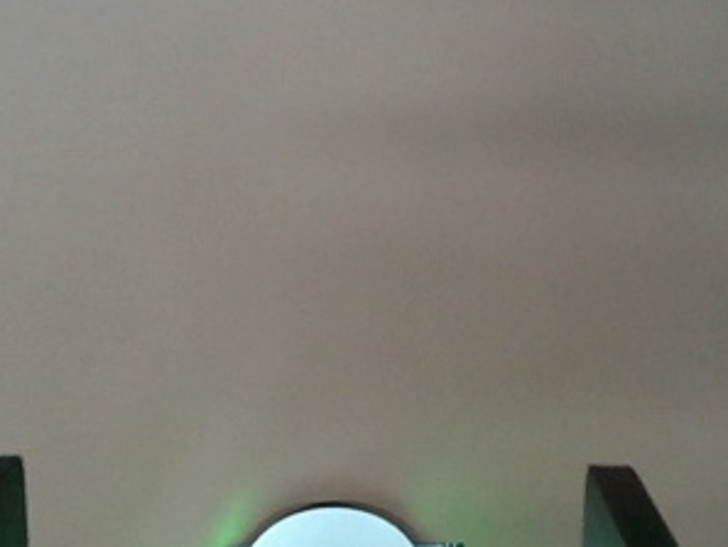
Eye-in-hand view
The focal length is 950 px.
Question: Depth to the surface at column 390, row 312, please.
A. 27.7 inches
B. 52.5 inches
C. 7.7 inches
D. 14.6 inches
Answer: A

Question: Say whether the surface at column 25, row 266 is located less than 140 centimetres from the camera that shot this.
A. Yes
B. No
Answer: A

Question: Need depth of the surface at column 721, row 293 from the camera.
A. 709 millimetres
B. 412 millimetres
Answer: A

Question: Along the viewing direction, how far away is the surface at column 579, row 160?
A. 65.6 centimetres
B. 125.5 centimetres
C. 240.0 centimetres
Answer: A

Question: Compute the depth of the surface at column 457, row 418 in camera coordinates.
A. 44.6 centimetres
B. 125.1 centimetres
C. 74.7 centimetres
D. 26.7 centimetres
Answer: C

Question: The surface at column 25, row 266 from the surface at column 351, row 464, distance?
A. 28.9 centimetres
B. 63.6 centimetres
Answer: A

